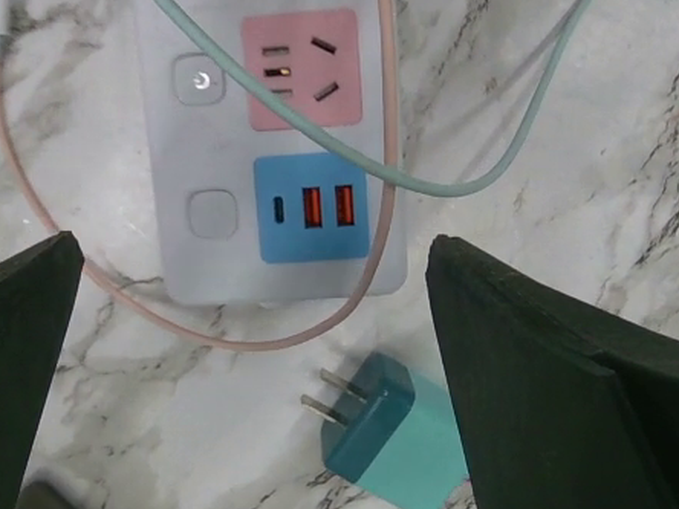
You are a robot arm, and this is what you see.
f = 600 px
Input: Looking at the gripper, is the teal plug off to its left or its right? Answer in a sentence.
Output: In the photo, the teal plug is found to the right of the gripper.
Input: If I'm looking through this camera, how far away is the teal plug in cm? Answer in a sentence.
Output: The z-distance from the camera to the teal plug is 20.3 centimetres.
